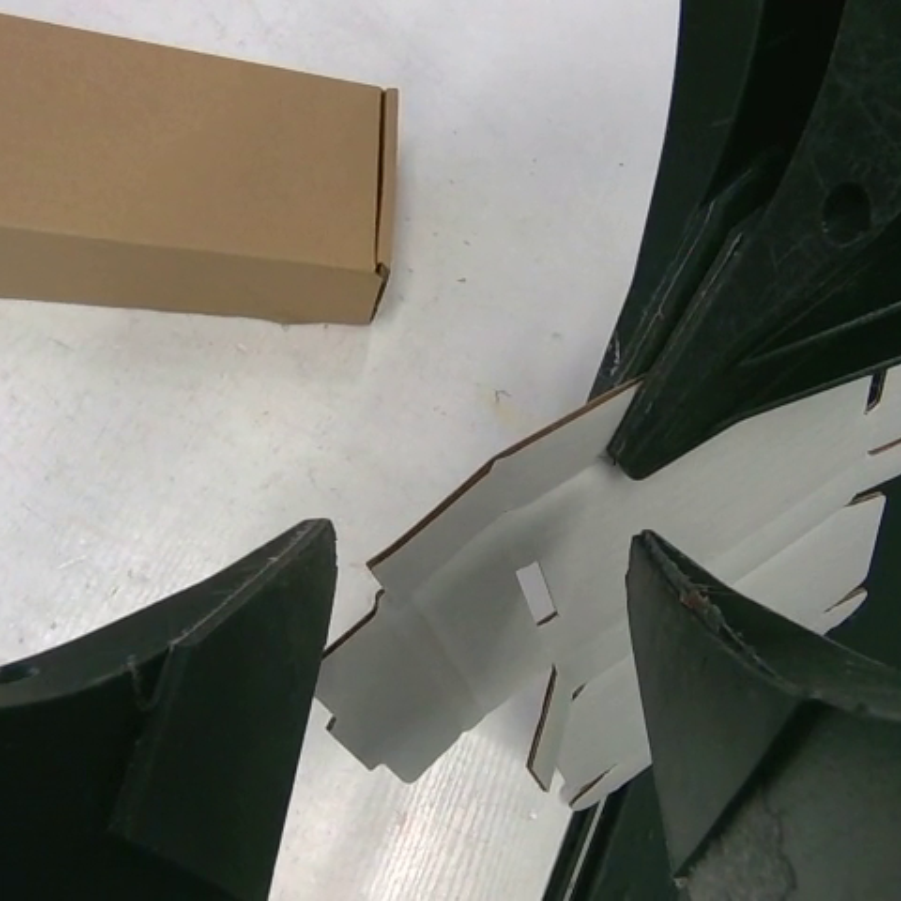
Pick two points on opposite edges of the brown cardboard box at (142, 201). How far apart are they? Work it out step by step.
Physical size ≈ 10.4 cm
Opposite edges: (133, 306), (156, 45)
Size in pixels = √((156 - 133)² + (306 - 45)²) = 262 px
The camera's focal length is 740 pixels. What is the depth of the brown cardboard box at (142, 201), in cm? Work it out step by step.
Depth = focal length × physical size / size in pixels = 740 × 10.4 / 262 = 29.4 cm
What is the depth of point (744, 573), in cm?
25.4
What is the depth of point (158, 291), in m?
0.303
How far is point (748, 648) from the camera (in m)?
0.085
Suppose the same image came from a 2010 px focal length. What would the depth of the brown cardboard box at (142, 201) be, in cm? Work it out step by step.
Depth = focal length × physical size / size in pixels = 2010 × 10.4 / 262 = 79.8 cm
